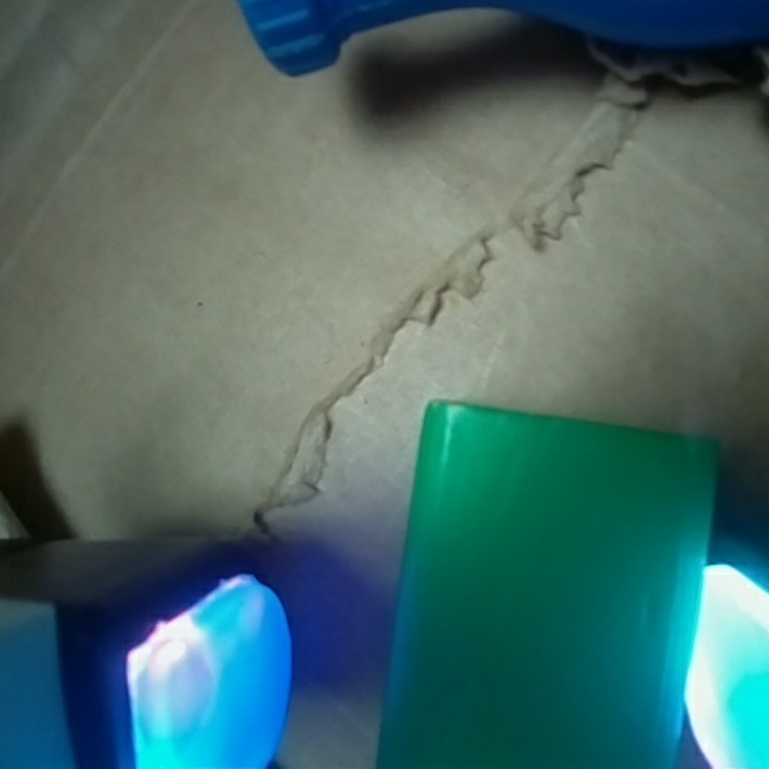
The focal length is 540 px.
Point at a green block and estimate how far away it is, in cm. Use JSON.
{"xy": [560, 533], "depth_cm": 5.2}
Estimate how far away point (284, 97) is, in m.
0.075
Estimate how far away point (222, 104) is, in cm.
7.7
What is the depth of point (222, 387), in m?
0.075
